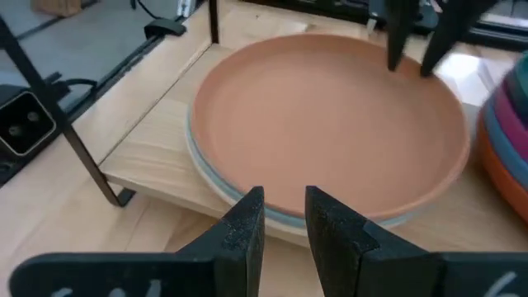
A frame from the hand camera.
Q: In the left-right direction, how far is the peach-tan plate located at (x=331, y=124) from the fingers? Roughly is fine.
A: Right 0.04 meters
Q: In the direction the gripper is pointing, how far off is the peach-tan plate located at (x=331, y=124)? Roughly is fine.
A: 0.10 meters
